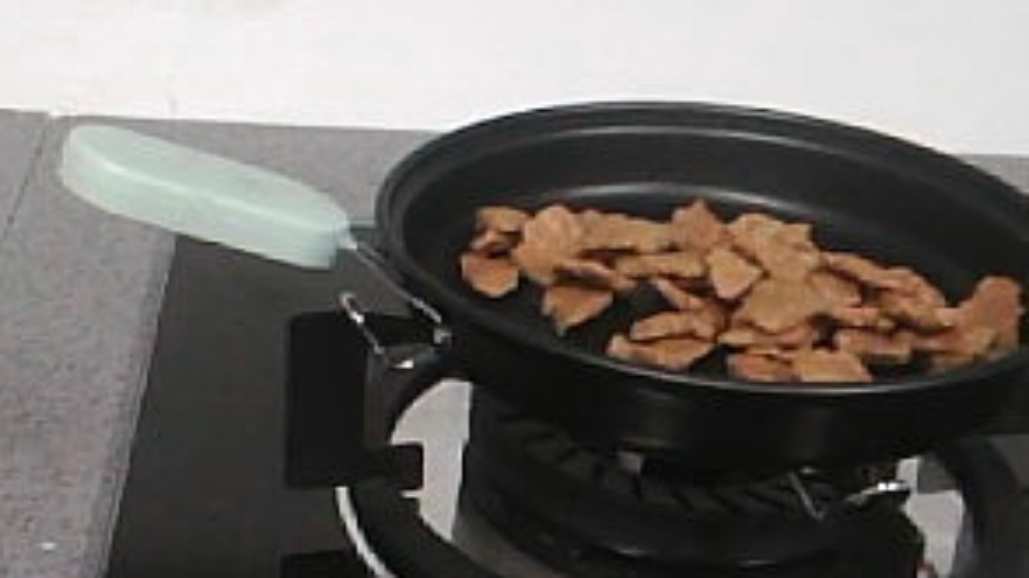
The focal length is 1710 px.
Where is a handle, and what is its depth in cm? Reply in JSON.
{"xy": [197, 194], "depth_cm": 35.7}
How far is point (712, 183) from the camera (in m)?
0.487
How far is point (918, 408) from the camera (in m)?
0.352
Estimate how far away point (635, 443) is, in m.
0.359
